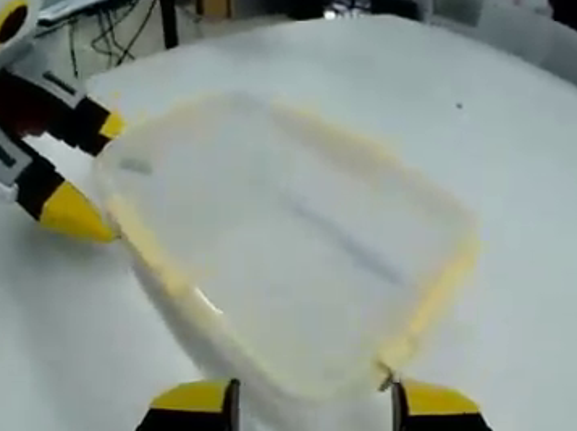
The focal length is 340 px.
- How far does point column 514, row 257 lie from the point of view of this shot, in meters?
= 0.198
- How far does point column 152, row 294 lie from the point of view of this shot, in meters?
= 0.180
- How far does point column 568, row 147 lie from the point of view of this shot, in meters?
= 0.330
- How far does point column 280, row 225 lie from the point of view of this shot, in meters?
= 0.218
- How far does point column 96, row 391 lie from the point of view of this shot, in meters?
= 0.135
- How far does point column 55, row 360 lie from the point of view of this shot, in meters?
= 0.144
